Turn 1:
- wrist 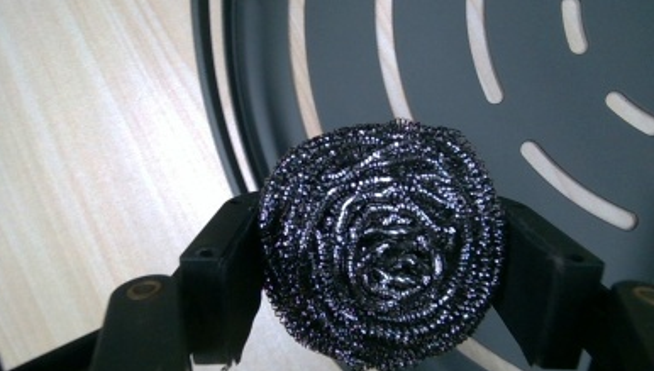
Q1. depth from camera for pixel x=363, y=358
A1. 72 millimetres

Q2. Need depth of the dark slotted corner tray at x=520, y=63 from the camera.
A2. 158 millimetres

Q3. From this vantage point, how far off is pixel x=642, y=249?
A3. 150 millimetres

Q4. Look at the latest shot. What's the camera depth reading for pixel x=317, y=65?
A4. 169 millimetres

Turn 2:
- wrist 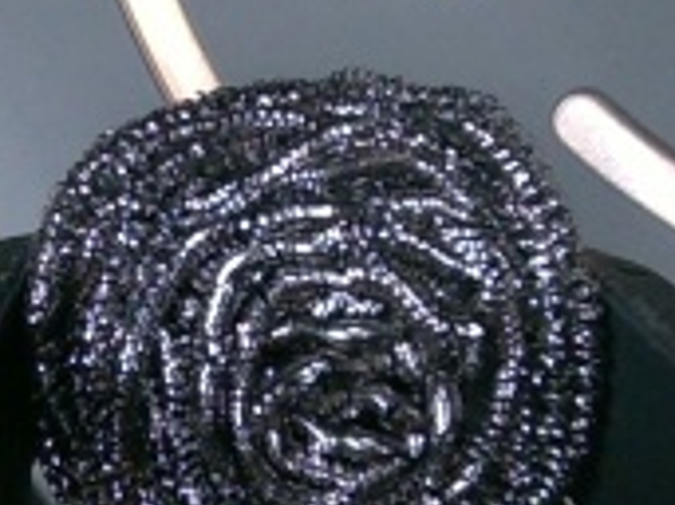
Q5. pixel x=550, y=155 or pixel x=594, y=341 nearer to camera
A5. pixel x=594, y=341

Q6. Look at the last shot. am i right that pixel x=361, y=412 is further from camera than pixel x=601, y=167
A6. no

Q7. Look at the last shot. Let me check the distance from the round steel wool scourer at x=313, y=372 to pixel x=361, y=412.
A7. 5 millimetres

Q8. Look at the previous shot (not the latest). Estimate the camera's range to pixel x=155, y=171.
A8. 179 millimetres

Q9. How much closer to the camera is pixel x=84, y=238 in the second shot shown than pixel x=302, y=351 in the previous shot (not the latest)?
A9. 98 millimetres

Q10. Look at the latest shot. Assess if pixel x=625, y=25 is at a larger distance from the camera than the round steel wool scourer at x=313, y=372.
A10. yes

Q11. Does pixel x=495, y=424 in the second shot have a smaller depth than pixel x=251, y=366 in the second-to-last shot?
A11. yes

